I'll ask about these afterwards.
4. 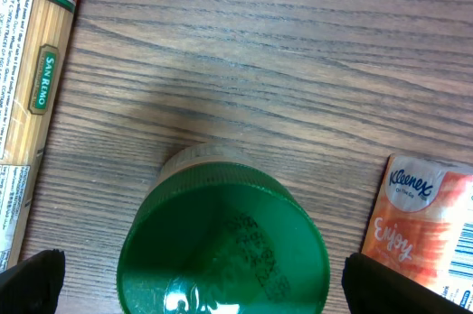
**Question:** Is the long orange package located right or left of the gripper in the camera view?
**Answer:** right

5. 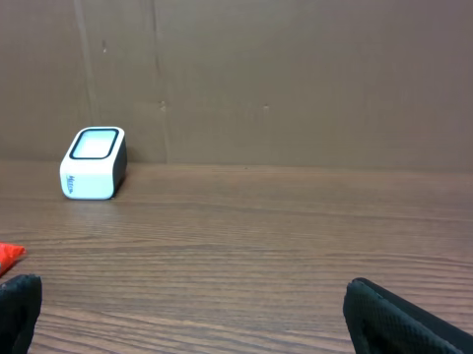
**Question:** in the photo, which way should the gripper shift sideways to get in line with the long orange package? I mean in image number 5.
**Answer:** left

